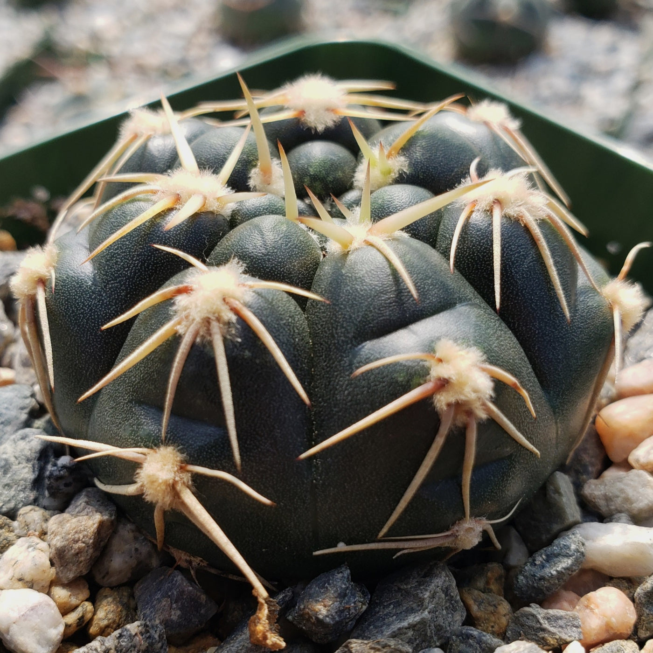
Give me the width of the dark green cactus located at (319, 331), please. Answer in centimetres. Roughly is fine. Write numbers in words.
Answer: six centimetres
Say the depth of the small rock located at (80, 533). Answer in centimetres. Roughly is fine. Write numbers in words.
Answer: ten centimetres
